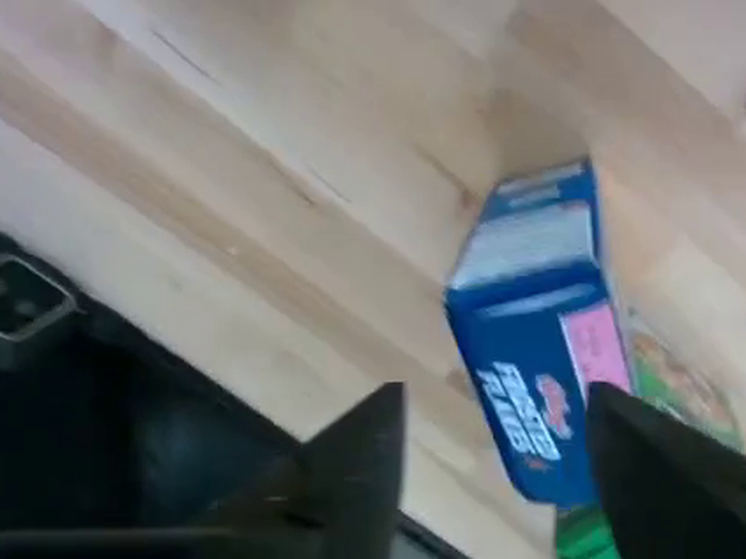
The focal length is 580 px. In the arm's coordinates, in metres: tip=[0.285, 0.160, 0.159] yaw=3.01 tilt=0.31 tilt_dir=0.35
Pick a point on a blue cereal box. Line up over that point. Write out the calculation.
Blue cereal box: pixel (531, 301)
Going straight down, the gripper lands at: (539, 322)
Error right in the picture: about -0.003 m
Error up in the picture: about 0.005 m
Picture right, in the arm's axes = (cos(yaw), sin(yaw)) = (cos(3.01), sin(3.01)) = (-0.991, 0.131)
Picture up, in the arm's axes = (-sin(yaw), cos(yaw)) = (-0.131, -0.991)
Move = error right * picture right + error up * picture up = -0.003 * (-0.991, 0.131) + 0.005 * (-0.131, -0.991) = (0.002, -0.005) m
Target = tip + move = (0.285, 0.160) + (0.002, -0.005) = (0.287, 0.155) m
Length of the move = sqrt(0.002^2 + (-0.005)^2) = 0.005 m
Lined up before moving (within 0.02 m)? 0.005 < 0.02, so yes
